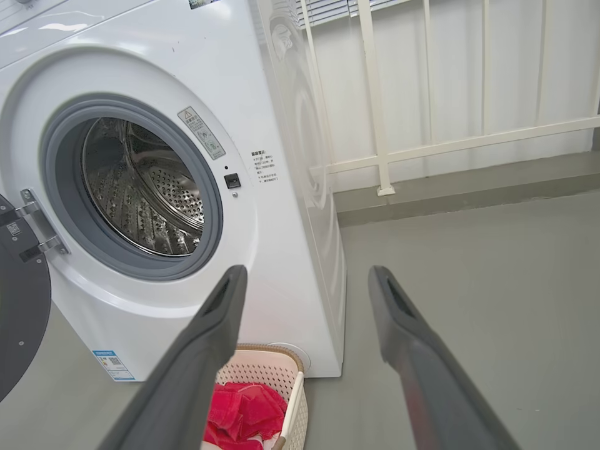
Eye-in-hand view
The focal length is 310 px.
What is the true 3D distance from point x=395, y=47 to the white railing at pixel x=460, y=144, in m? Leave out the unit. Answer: 0.430
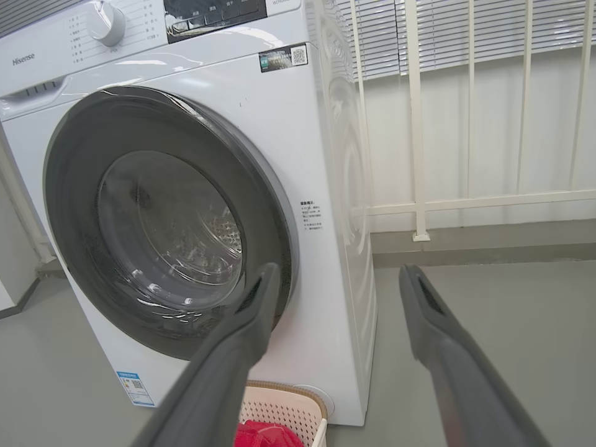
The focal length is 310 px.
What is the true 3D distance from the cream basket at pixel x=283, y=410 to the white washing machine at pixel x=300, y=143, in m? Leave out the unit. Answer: 0.493
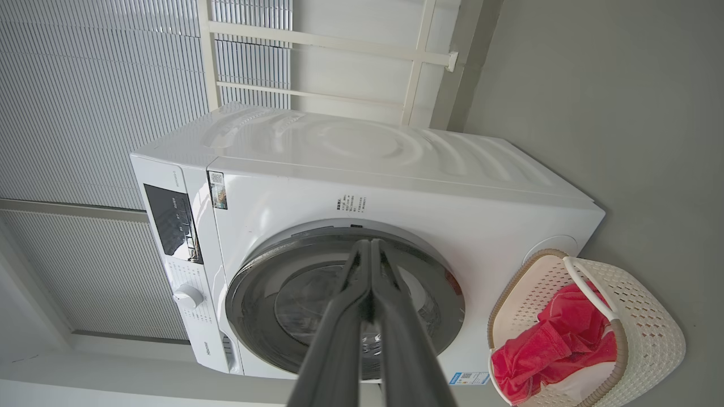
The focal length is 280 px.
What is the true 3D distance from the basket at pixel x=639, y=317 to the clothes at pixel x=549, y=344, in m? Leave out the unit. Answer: 0.118
